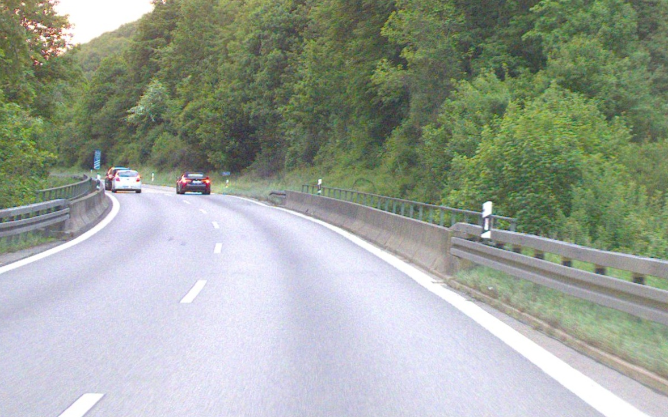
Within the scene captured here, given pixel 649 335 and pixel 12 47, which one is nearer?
pixel 649 335

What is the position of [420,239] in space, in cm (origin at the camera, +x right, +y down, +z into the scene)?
(197, 71, 4415)

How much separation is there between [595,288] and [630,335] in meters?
2.84

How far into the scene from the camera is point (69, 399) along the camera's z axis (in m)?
14.6

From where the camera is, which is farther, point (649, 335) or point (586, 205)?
point (586, 205)

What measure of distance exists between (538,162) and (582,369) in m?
48.9

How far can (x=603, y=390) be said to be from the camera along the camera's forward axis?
15640 millimetres

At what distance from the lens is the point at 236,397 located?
48.6 ft

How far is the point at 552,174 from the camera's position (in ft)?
217

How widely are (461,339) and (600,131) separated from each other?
159ft

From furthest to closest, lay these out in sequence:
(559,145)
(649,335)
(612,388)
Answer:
(559,145) > (649,335) > (612,388)

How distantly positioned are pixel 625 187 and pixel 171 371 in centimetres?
4917

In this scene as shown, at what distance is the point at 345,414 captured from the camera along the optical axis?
13.8 meters

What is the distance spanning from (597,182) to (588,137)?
5.28 ft

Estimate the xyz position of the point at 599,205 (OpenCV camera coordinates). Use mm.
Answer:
(8806, -82, 64411)

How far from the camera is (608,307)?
21.1 meters

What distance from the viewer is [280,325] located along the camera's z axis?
73.6ft

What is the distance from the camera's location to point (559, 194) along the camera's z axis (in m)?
65.7

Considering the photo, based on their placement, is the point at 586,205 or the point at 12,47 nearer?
the point at 12,47

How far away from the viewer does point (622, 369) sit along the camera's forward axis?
17.4 metres

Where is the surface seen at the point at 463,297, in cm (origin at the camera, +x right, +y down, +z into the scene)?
(185, 126, 2784)

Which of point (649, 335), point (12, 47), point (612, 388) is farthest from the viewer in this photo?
point (12, 47)

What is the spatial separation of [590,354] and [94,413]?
653 centimetres
